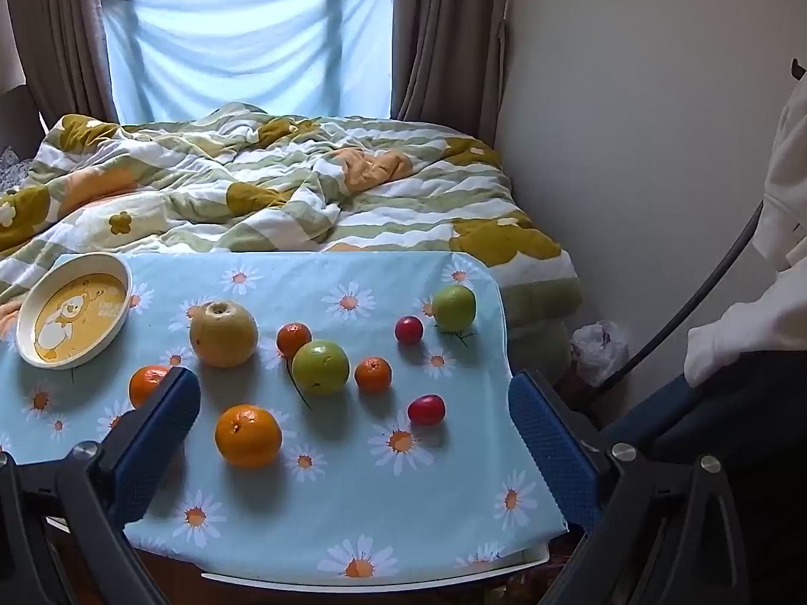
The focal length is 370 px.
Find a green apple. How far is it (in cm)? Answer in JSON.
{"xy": [319, 366], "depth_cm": 32.4}
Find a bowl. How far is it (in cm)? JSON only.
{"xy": [76, 307], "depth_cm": 40.6}
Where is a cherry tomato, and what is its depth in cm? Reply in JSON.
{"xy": [408, 328], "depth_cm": 38.7}
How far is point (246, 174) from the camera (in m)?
1.04
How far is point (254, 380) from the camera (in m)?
0.36
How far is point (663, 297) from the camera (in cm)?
53.1
